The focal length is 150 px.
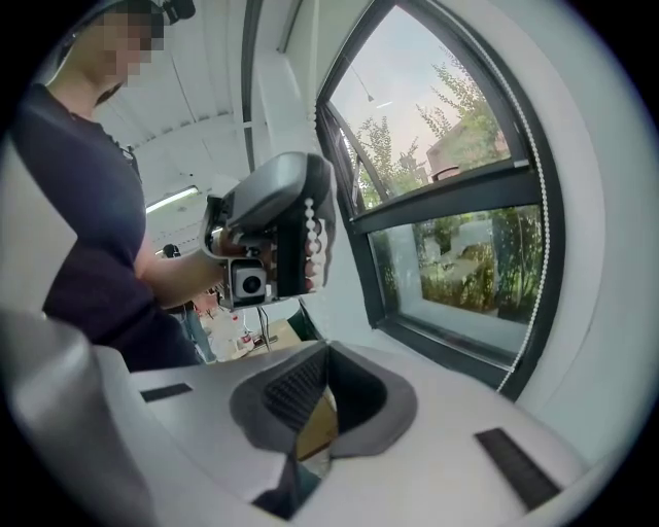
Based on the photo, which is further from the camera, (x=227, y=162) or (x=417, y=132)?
(x=227, y=162)

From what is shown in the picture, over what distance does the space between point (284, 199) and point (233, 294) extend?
0.373 feet

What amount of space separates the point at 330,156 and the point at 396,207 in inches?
19.16

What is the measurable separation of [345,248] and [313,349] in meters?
0.732

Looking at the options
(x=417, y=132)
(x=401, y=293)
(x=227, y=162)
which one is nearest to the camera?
(x=417, y=132)

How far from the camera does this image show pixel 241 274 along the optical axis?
0.428 feet

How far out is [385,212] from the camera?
56.9 centimetres

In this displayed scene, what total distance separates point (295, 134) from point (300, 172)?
0.902m

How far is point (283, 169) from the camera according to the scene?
65mm

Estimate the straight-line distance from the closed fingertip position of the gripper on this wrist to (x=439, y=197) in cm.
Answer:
46.1

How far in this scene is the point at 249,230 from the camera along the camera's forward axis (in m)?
0.117

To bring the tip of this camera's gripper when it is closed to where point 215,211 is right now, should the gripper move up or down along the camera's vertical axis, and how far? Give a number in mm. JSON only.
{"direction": "up", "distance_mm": 104}

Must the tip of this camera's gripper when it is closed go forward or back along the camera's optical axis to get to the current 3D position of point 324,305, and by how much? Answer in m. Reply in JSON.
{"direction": "forward", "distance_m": 0.683}

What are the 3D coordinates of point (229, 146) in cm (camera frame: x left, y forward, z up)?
(160.6, 180.7, 184.9)

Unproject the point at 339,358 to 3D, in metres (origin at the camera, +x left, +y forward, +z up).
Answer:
(-0.004, 0.088, -0.058)

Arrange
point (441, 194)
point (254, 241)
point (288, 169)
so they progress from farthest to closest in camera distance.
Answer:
point (441, 194) > point (254, 241) > point (288, 169)

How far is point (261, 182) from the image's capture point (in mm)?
74

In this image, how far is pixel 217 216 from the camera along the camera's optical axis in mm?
127

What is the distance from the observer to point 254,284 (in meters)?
0.142

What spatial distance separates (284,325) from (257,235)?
1040 mm

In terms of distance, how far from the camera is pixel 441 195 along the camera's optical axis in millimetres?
351

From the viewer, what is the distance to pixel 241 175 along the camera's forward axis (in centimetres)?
276.3

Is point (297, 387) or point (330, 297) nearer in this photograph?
point (297, 387)

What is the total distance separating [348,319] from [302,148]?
966 mm

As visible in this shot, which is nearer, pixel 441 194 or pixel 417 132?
pixel 441 194

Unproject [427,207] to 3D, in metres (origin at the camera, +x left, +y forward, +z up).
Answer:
(-0.285, 0.404, 0.172)

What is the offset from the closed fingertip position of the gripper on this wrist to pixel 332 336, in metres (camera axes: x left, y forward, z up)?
(-0.007, 0.716, -0.345)
